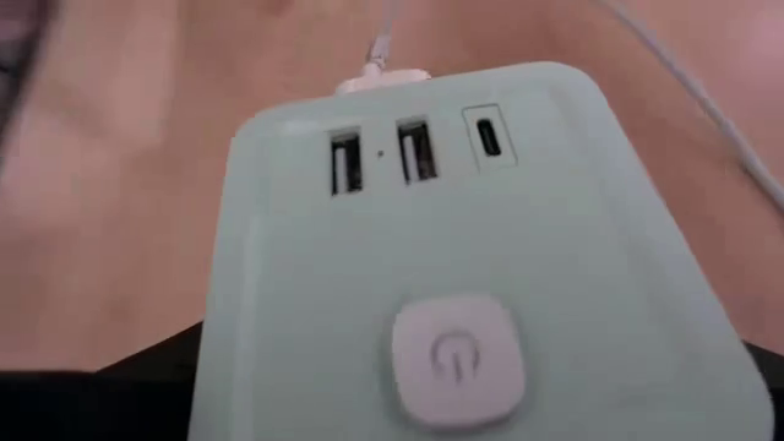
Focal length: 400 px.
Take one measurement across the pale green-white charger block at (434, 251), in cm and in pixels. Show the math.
True size ≈ 6.8 cm
Edges: (216, 251), (690, 251)
Size in the image = 690 − 216 = 474 px
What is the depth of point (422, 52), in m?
0.204
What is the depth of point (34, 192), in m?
0.225
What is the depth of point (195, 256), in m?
0.177
